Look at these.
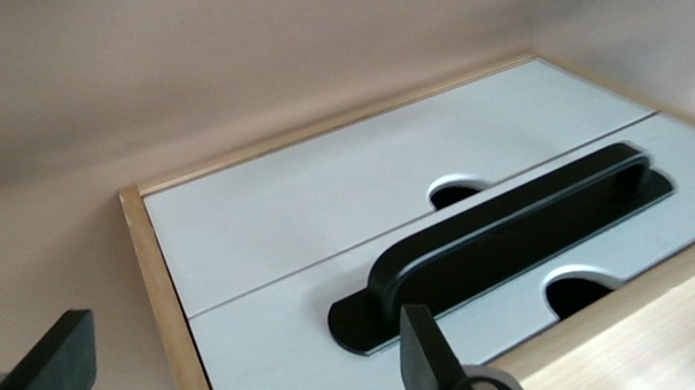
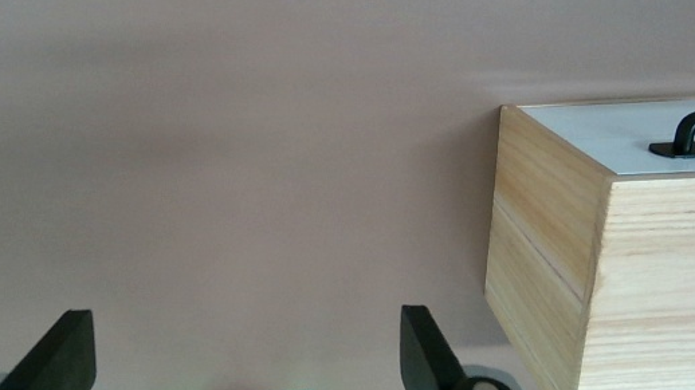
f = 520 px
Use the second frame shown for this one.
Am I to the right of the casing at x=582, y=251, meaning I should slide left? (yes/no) no
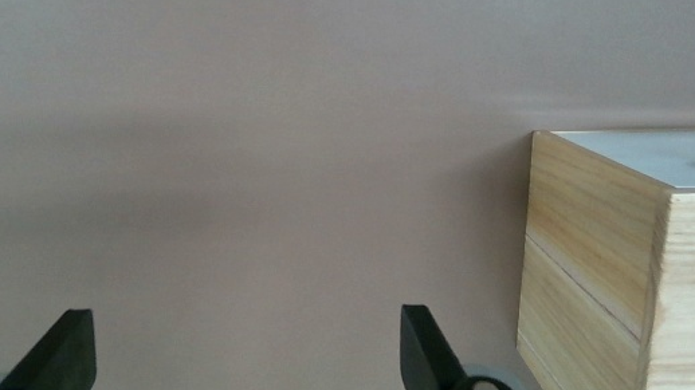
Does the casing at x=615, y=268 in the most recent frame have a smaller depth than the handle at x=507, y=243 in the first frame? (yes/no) no
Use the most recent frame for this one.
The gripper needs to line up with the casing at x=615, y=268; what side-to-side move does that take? 263 mm right
